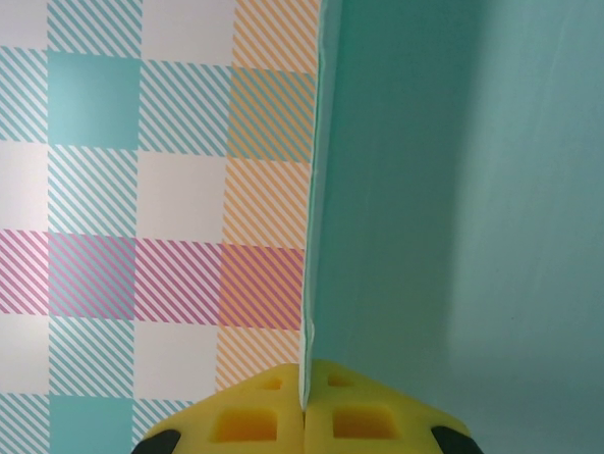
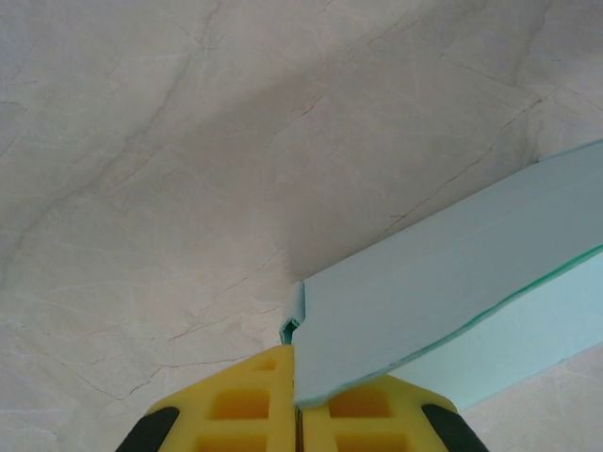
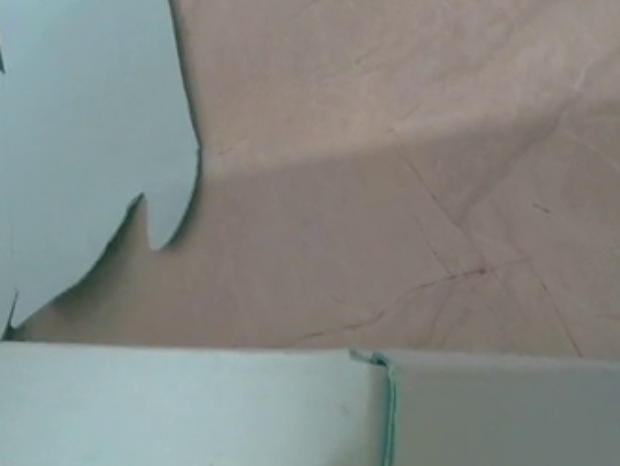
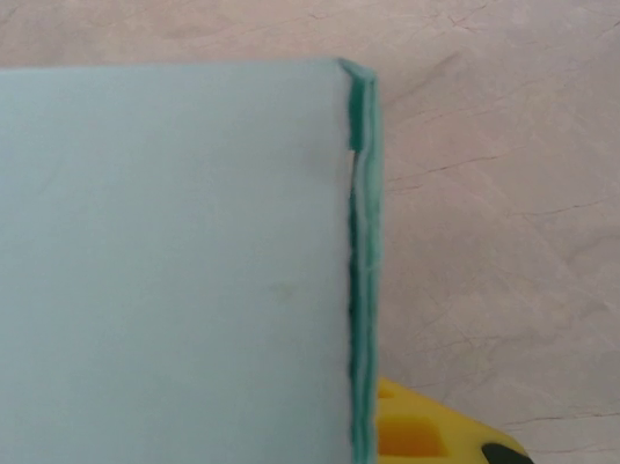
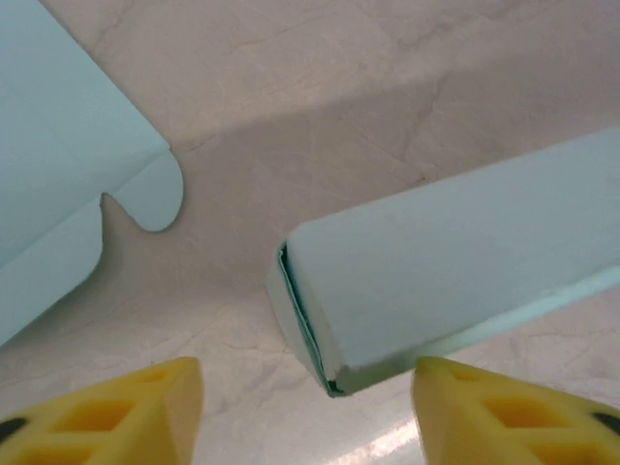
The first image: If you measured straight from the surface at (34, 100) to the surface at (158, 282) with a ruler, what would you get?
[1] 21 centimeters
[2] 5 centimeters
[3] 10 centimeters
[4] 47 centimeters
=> 1
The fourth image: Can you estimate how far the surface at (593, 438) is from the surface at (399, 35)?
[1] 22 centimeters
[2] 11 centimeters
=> 1
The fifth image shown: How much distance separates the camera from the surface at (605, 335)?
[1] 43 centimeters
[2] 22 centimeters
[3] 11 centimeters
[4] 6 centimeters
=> 2
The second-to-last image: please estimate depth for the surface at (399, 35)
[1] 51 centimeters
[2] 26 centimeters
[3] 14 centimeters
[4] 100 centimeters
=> 2
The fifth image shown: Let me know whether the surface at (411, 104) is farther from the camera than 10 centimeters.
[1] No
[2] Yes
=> 2
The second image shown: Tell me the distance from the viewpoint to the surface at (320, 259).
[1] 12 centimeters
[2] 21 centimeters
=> 2
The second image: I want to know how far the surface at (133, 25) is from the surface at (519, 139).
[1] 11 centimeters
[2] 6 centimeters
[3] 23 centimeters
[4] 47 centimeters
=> 3
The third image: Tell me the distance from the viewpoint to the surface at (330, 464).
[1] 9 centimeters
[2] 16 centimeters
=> 1
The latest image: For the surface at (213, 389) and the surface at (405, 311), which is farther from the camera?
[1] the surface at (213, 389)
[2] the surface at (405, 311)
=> 1
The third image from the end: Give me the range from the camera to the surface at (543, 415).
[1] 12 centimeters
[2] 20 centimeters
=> 1
